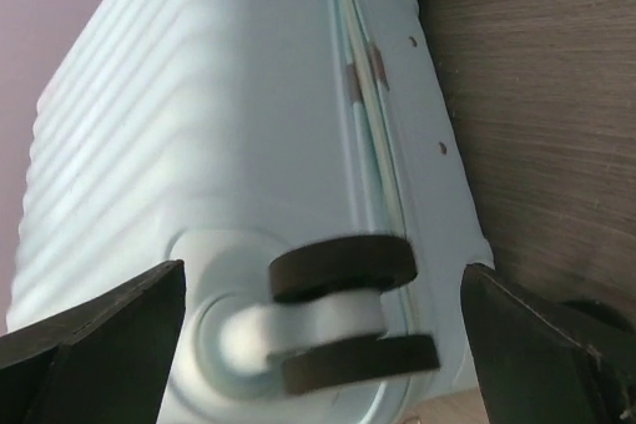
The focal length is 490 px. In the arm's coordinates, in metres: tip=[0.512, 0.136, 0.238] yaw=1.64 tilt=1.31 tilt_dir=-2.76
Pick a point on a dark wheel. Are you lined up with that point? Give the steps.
Dark wheel: at (378, 262)
Going straight down, the gripper lands at: (376, 279)
Error right in the image ≈ 0.000 m
Error up in the image ≈ 0.006 m
Image right, in the arm's axes = (cos(yaw), sin(yaw)) = (cos(1.64), sin(1.64)) = (-0.069, 0.998)
Image up, in the arm's axes = (-sin(yaw), cos(yaw)) = (-0.998, -0.069)
Move = error right × image right + error up × image up = 0.000 × (-0.069, 0.998) + 0.006 × (-0.998, -0.069) = (-0.006, 0.000) m
Goal = tip + move = (0.512, 0.136) + (-0.006, 0.000) = (0.506, 0.136) m
Length of the move = √((-0.006)² + 0.000²) = 0.006 m
Lined up (within 0.02 m)? 0.006 < 0.02, so yes
